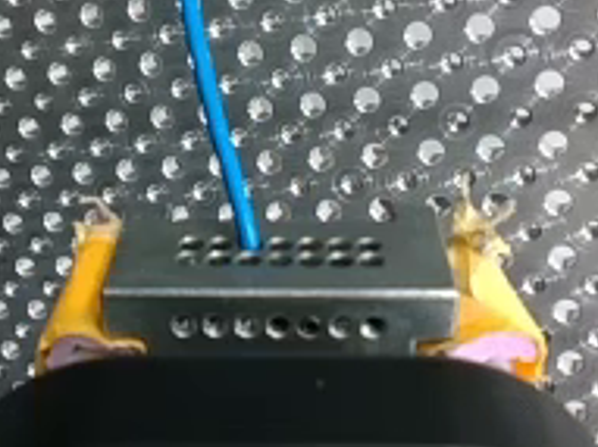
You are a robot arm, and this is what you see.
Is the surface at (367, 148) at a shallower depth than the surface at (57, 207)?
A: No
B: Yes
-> B
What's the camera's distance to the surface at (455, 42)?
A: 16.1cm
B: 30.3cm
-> B
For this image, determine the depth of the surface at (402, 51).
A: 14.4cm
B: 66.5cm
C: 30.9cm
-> C
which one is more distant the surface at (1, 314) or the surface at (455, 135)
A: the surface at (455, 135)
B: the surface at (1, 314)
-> B
